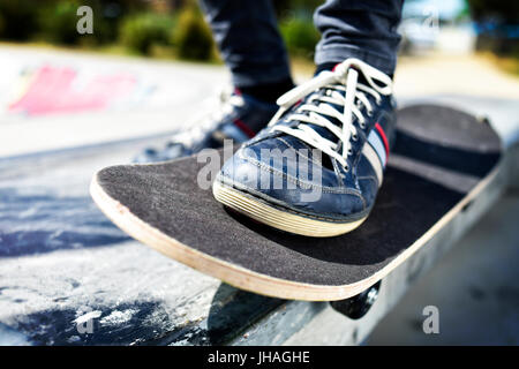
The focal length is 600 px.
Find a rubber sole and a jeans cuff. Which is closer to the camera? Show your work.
Rubber sole: pixel (279, 215), depth ≈ 49.8 cm
Jeans cuff: pixel (354, 53), depth ≈ 59.2 cm
Comparison: 49.8 < 59.2
Closer to the camera: rubber sole
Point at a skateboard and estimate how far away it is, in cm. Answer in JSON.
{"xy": [311, 263], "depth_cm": 49.4}
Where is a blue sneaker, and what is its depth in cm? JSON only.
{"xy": [316, 156], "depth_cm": 53.3}
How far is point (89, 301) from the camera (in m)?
0.505
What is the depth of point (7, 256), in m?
0.558
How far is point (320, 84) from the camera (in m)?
0.580
